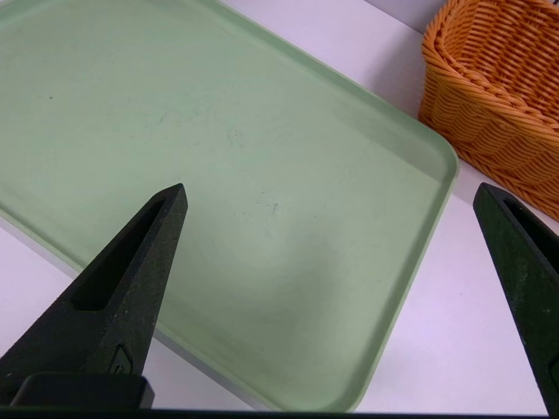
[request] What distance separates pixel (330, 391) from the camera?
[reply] about 21.7 centimetres
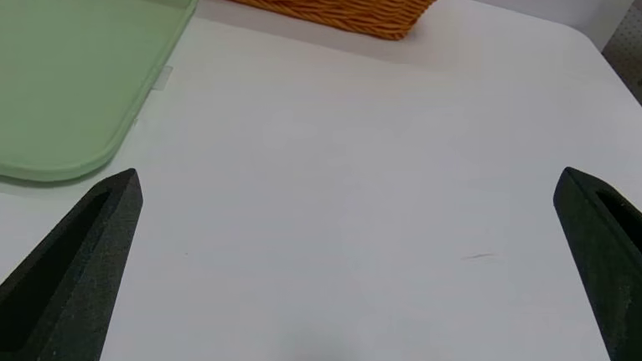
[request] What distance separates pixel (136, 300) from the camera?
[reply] about 21.9 centimetres
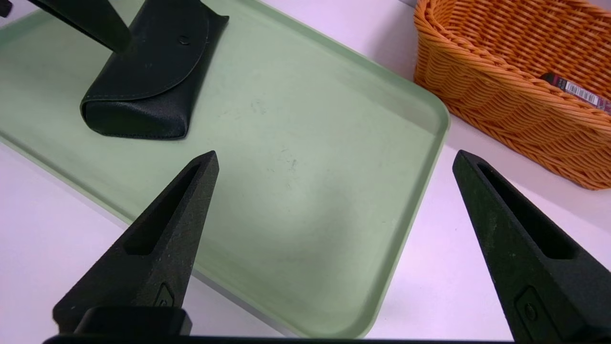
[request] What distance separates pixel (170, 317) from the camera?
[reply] about 5.6 centimetres
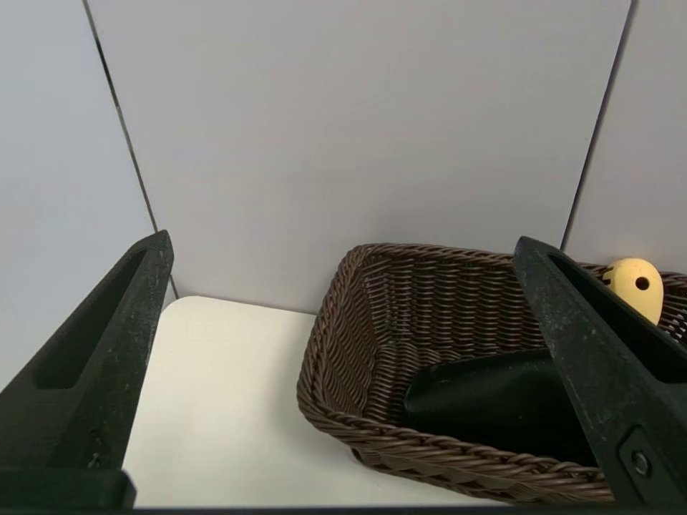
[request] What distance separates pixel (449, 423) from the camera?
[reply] about 35.3 centimetres
